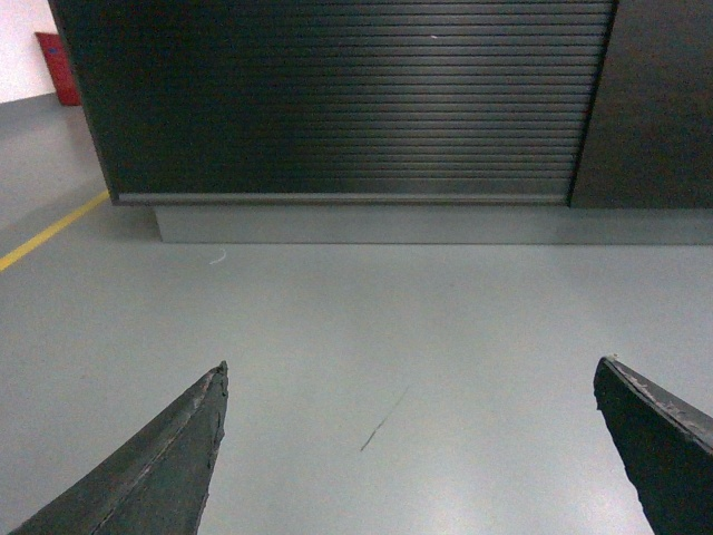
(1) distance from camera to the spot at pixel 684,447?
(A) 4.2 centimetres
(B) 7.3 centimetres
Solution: (B) 7.3 centimetres
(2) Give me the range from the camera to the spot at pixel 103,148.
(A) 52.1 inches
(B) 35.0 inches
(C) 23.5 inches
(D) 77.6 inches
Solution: (A) 52.1 inches
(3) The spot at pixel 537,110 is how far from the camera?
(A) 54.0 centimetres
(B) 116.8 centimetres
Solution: (B) 116.8 centimetres
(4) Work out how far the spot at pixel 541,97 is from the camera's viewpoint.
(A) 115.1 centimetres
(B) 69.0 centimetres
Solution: (A) 115.1 centimetres
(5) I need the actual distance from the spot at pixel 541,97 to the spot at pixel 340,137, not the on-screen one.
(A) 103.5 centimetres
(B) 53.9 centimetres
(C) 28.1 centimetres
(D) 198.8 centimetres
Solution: (B) 53.9 centimetres
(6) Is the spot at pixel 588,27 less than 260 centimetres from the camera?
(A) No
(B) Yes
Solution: (B) Yes
